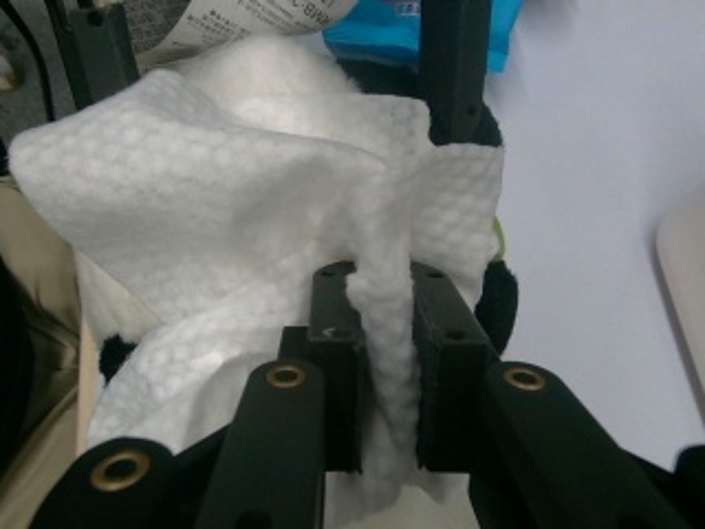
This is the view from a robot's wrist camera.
the depth at pixel <20, 325>?
Options: 99 mm | 174 mm | 307 mm
Answer: 307 mm
How far off is pixel <633, 338> from whoever took this picture?
Options: 485 mm | 261 mm
Answer: 261 mm
What is the distance between the camera and pixel <183, 104>?
Options: 90 mm | 45 mm
Answer: 90 mm
